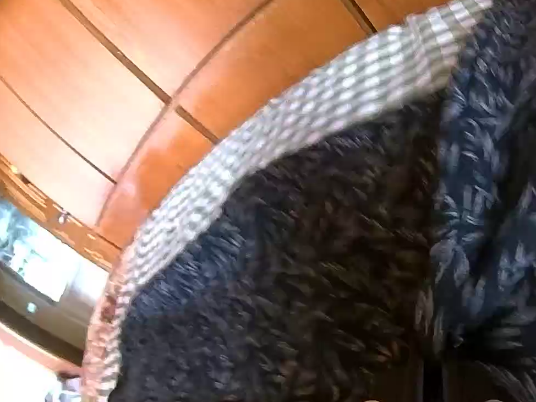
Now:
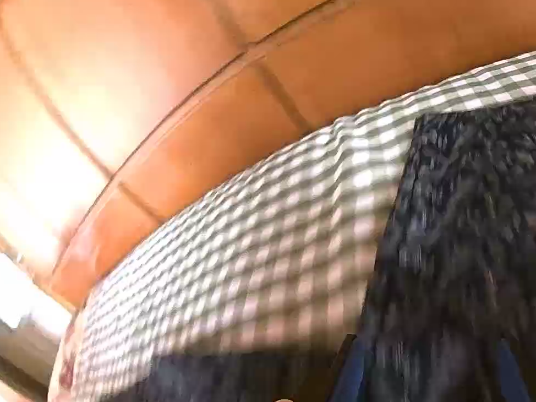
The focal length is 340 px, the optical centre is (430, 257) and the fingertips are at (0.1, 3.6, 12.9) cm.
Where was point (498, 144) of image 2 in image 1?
out of view
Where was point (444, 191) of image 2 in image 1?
[527, 16]
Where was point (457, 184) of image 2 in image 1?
out of view
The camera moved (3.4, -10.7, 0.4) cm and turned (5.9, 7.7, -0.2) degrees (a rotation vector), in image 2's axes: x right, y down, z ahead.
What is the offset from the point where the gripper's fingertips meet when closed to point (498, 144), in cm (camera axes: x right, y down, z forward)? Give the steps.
Same point in image 1: out of view, so can't triangulate
Depth by eye ≈ 25.4 cm
Right of the camera ≈ 5.4 cm
Down from the camera ≈ -9.0 cm
From the fingertips = (right, down, depth) - fingertips = (5.4, -9.0, 25.4) - (0.1, 3.6, 12.9) = (5.3, -12.6, 12.5) cm
Would closing now pinch that exact spot? no
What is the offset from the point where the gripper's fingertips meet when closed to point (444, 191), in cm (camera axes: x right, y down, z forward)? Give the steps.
Same point in image 1: (527, 16)
Lens distortion: too large to triangulate
Depth by eye ≈ 24.1 cm
Right of the camera = (x - centre x) * depth / focal length = (444 - 430) * 24.1 / 340 = 1.0 cm
Down from the camera = (y - centre y) * depth / focal length = (191 - 257) * 24.1 / 340 = -4.7 cm
From the fingertips = (right, down, depth) - fingertips = (1.0, -4.7, 24.1) - (0.1, 3.6, 12.9) = (0.9, -8.3, 11.2) cm
Would closing now pinch that exact spot? no
